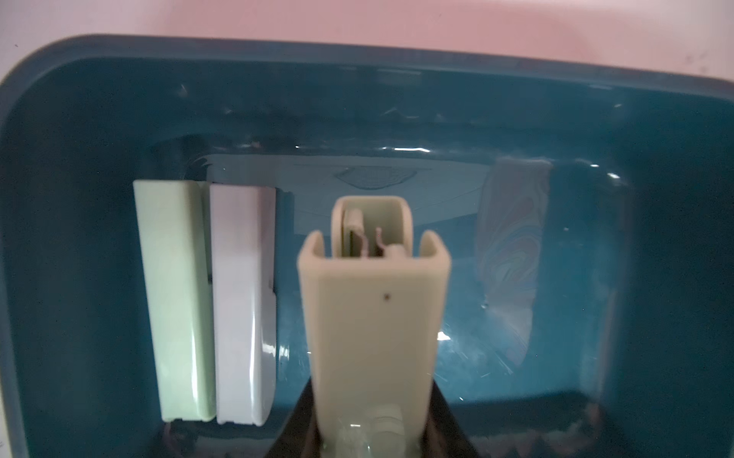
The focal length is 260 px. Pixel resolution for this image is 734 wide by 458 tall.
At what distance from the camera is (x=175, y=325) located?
0.14m

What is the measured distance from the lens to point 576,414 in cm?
20.2

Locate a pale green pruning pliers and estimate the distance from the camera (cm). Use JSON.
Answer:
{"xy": [174, 298], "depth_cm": 13.9}

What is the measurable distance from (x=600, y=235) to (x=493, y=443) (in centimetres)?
16.7

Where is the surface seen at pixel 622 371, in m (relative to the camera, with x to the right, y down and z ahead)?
(0.192, 0.103, 0.192)

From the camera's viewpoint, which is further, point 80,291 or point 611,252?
point 611,252

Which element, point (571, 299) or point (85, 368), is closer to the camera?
point (85, 368)

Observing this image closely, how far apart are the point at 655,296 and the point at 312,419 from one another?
23.7 centimetres

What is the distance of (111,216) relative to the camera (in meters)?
0.14

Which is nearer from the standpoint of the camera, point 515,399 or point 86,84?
point 86,84

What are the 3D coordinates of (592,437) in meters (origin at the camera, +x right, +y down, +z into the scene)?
(0.172, 0.152, 0.195)

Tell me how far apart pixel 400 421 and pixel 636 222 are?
220 mm

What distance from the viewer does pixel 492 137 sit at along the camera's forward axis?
0.551 ft

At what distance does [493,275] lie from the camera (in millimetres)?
182

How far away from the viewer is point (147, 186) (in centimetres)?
12.9

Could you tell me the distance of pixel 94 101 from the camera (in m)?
0.10

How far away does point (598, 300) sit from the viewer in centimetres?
19.1

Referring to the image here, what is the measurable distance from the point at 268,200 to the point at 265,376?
0.10m
